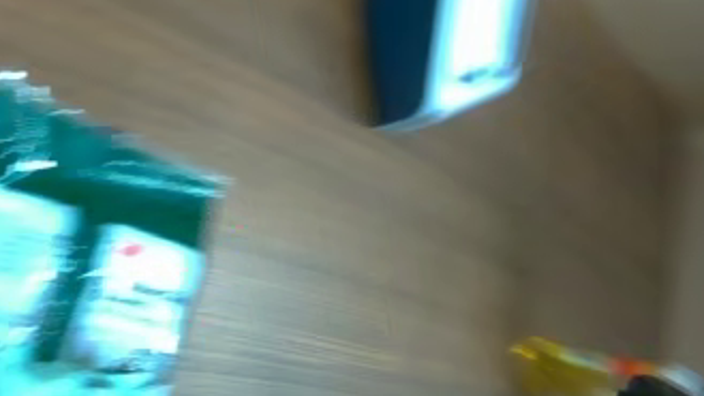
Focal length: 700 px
> the depth at point (337, 146)? Roughly is fine.
Close to 44cm.
> Is it point (78, 46) or point (493, 313) that's farther from the camera?
Farther: point (493, 313)
> What is the distance between point (157, 305) and point (493, 313), measured point to point? Roughly is fine.
My estimate is 36cm.
